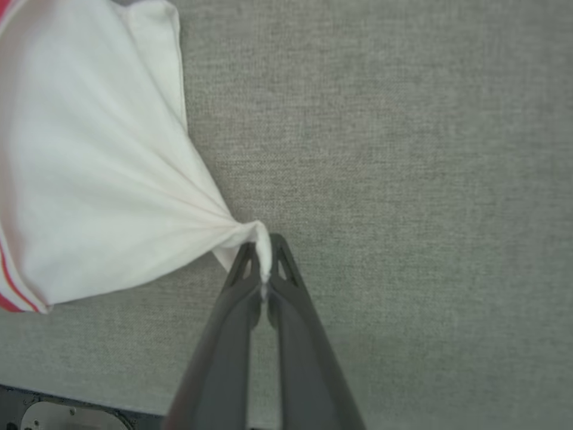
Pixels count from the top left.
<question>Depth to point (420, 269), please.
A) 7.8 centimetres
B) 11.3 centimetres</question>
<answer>B</answer>
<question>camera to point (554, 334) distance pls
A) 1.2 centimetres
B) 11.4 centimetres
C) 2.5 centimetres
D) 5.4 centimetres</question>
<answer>B</answer>
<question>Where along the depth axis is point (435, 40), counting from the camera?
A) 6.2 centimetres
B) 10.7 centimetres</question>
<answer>B</answer>
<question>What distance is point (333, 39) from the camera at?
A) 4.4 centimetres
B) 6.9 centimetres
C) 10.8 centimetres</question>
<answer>C</answer>
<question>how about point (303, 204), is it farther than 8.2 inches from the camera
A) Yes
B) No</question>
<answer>B</answer>
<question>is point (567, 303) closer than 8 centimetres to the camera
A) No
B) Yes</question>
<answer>A</answer>
